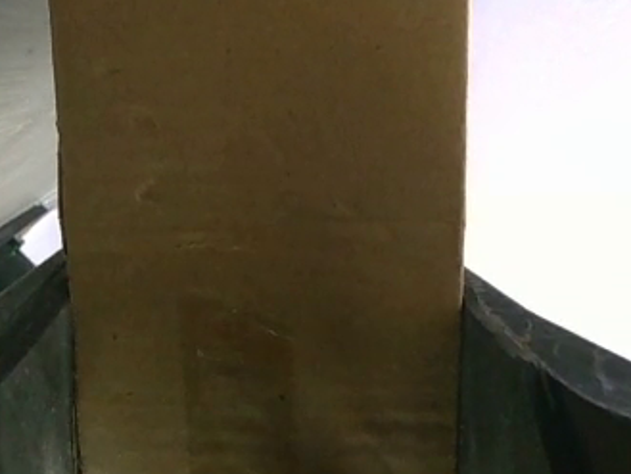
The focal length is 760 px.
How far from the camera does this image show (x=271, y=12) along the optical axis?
0.331ft

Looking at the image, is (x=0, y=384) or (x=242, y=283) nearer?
(x=0, y=384)

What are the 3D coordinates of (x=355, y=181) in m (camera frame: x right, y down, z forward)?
(0.006, -0.008, 0.108)

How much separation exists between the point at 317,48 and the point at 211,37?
1.5 cm

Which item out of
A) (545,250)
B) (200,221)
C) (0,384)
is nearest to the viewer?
(0,384)

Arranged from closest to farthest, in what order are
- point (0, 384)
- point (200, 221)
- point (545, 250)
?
1. point (0, 384)
2. point (200, 221)
3. point (545, 250)

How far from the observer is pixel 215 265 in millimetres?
113

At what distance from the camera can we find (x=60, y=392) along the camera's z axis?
116 millimetres

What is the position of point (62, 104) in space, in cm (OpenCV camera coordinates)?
(-3.7, -1.9, 10.6)

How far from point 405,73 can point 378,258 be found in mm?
27

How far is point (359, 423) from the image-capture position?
12.1 cm

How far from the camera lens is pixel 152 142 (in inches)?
4.21

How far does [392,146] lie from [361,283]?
0.069ft

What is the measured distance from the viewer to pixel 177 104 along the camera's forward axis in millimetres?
105

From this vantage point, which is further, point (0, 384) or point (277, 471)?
point (277, 471)

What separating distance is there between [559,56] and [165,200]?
761mm

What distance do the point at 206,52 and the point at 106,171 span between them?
2.3 cm

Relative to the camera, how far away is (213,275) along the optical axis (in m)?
0.113

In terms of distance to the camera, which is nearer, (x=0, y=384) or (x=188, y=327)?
(x=0, y=384)

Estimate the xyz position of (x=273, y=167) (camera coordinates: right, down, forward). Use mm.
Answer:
(-6, -10, 108)

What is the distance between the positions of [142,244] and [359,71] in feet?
0.134

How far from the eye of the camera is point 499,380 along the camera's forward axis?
99 mm

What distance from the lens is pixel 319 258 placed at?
0.368 ft
